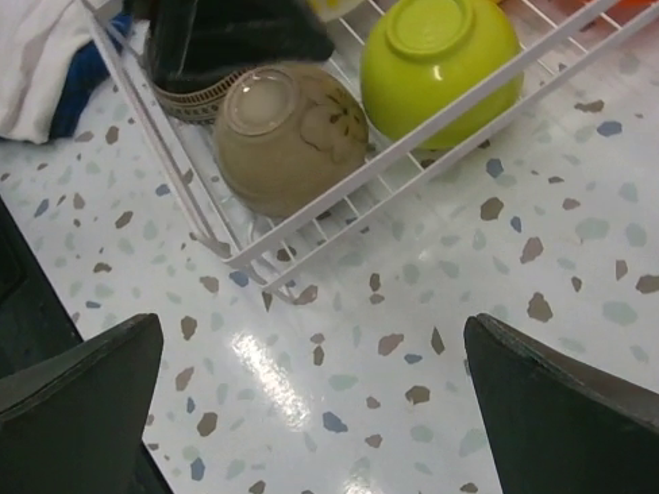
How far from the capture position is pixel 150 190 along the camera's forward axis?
47.8cm

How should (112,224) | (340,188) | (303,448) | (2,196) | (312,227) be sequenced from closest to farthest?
(340,188)
(303,448)
(312,227)
(112,224)
(2,196)

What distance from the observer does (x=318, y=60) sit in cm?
25.2

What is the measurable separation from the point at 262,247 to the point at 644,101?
288 mm

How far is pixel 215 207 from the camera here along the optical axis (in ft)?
1.46

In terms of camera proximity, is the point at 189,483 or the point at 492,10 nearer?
the point at 492,10

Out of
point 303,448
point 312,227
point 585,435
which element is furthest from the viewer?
point 312,227

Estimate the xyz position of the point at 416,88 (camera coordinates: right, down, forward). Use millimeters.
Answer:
(52, -96, 325)

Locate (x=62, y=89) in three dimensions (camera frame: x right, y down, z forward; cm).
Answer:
(-26.4, -15.5, 51.9)

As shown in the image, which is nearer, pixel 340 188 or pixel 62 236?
pixel 340 188

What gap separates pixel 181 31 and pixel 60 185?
377 mm

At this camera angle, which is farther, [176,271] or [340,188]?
[176,271]

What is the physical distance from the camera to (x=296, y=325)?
39.3cm

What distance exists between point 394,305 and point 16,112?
1.369 ft

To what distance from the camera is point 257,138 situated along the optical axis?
33.4 centimetres

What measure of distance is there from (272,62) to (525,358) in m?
0.18

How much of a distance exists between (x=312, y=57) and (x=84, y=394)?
0.19 meters

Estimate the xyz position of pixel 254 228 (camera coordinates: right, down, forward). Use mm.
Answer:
(-61, -15, 432)

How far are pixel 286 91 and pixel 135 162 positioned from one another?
222 mm

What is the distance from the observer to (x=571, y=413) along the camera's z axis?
0.09 metres

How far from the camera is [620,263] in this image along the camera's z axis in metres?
0.34

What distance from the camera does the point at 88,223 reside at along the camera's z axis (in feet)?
1.60

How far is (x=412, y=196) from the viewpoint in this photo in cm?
40.2
